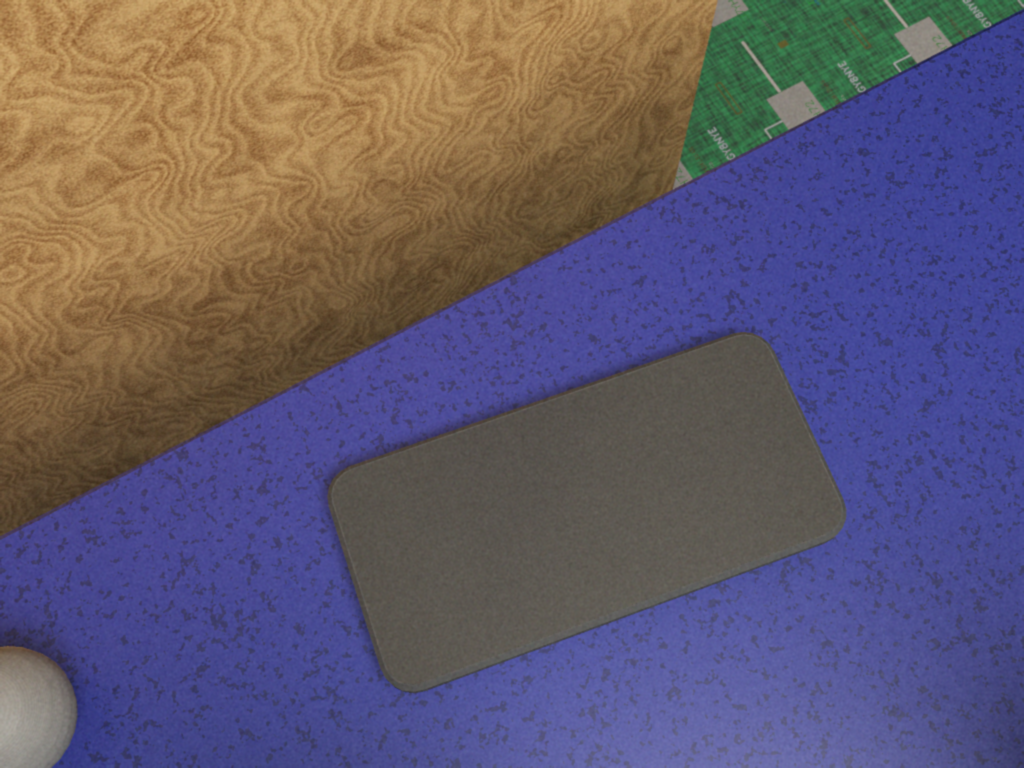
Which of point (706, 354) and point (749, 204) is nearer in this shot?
point (706, 354)

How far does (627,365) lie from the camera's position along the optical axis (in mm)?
406

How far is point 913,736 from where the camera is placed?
36.5 centimetres

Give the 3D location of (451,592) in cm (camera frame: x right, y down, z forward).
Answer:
(-1.8, 6.4, 37.3)

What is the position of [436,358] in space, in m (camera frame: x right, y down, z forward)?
(-0.025, -0.009, 0.408)

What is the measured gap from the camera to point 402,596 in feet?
1.222

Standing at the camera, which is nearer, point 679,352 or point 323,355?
point 679,352

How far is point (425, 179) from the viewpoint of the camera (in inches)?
28.42

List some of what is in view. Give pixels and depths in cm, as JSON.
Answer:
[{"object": "phone", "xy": [581, 510], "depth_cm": 38.1}]

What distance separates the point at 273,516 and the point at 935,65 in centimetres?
28.5

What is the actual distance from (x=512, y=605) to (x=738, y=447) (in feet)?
0.287

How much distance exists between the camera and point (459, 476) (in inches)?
15.17

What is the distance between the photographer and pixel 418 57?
2.007 ft

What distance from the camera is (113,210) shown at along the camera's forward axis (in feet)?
1.938

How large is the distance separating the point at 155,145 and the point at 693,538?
0.330m

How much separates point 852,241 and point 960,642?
0.138 metres

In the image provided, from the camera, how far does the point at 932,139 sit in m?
0.434

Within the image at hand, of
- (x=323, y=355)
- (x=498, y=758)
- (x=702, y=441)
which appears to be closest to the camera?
(x=498, y=758)
